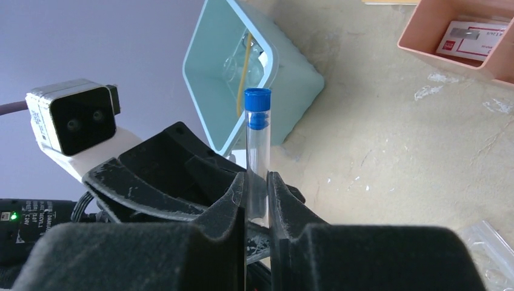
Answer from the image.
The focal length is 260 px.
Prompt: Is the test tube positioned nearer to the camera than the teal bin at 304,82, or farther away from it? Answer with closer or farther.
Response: closer

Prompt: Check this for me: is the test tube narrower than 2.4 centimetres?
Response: yes

